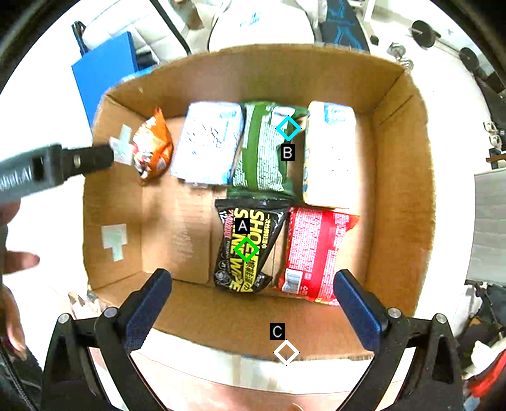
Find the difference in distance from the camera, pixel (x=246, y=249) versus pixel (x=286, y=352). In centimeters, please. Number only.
8.6
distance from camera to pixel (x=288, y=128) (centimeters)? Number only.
17.7
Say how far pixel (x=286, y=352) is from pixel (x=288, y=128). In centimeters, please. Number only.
20.1
